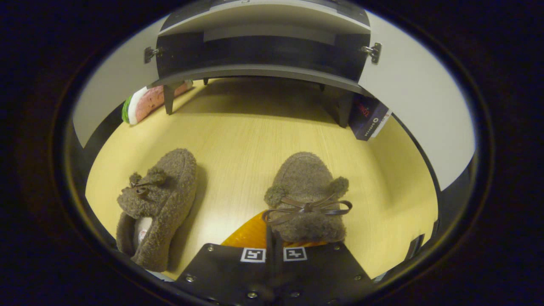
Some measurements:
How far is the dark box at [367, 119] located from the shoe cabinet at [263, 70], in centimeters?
25.3
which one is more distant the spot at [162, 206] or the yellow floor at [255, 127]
yellow floor at [255, 127]
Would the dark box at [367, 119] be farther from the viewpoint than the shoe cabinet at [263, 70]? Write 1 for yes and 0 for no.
1
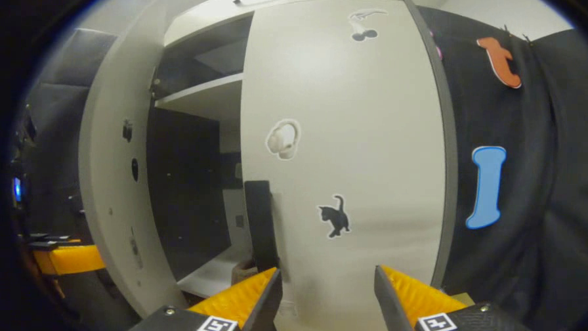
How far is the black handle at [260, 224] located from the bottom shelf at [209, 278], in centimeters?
34.8
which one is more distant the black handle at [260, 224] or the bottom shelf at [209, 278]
bottom shelf
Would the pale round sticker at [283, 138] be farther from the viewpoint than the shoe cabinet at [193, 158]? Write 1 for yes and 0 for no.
0
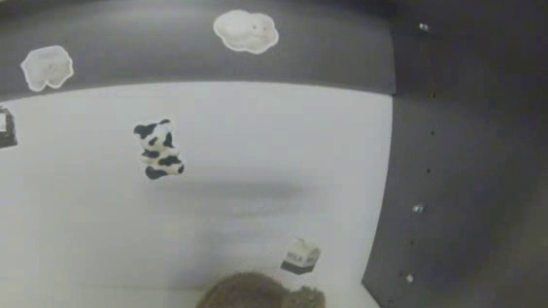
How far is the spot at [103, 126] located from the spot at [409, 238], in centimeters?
27.2
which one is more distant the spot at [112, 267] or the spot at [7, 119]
spot at [112, 267]
